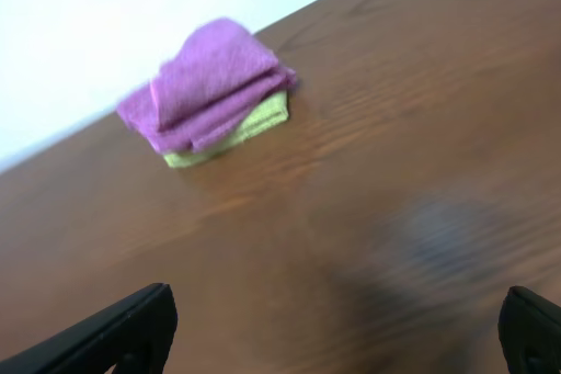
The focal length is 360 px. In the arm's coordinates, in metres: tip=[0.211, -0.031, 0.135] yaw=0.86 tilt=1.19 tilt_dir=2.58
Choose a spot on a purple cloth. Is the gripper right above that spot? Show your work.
Purple cloth: pixel (225, 72)
Spot straight below the gripper: below the image
Error right in the image: about -0.135 m
Error up in the image: about 0.267 m
Image right, in the arm's axes = (cos(yaw), sin(yaw)) = (cos(0.86), sin(0.86)) = (0.652, 0.758)
Image up, in the arm's axes = (-sin(yaw), cos(yaw)) = (-0.758, 0.652)
Move = error right * image right + error up * image up = -0.135 * (0.652, 0.758) + 0.267 * (-0.758, 0.652) = (-0.290, 0.072) m
New position = tip + move = (0.211, -0.031) + (-0.290, 0.072) = (-0.079, 0.041) m
Length of the move = sqrt((-0.290)^2 + 0.072^2) = 0.299 m
Lined up (within 0.02 m)? 0.299 >= 0.02, so no
